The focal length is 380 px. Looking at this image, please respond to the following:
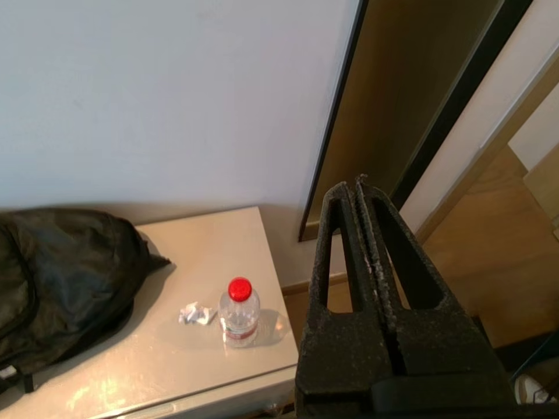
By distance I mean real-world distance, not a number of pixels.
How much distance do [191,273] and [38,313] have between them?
0.252m

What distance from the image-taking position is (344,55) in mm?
551

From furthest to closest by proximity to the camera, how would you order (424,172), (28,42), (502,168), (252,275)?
(502,168)
(424,172)
(252,275)
(28,42)

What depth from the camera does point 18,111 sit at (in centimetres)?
51.3

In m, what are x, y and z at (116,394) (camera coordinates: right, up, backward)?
(-0.267, -0.305, -0.628)

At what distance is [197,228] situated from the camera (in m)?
0.798

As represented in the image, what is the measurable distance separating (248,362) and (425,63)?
0.604m

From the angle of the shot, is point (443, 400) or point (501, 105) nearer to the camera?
point (443, 400)

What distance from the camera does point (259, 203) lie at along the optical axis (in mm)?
857

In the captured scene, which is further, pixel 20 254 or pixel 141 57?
pixel 20 254

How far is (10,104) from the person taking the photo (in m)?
0.502

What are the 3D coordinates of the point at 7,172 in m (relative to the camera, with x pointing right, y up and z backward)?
(-0.420, 0.057, -0.600)

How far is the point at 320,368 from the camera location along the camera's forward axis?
72mm

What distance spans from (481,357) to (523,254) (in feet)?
6.682

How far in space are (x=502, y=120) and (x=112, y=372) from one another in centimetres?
93.0

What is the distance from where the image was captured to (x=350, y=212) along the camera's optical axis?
113mm

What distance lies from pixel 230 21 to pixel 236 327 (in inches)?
16.85

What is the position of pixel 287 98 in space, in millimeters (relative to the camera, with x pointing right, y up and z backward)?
(14, 178, -600)

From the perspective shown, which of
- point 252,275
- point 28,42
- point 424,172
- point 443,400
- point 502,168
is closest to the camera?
point 443,400

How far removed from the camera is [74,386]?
0.625 meters

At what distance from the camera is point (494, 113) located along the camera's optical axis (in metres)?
0.786

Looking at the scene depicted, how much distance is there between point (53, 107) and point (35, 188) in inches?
7.44

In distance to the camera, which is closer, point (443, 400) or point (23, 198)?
point (443, 400)
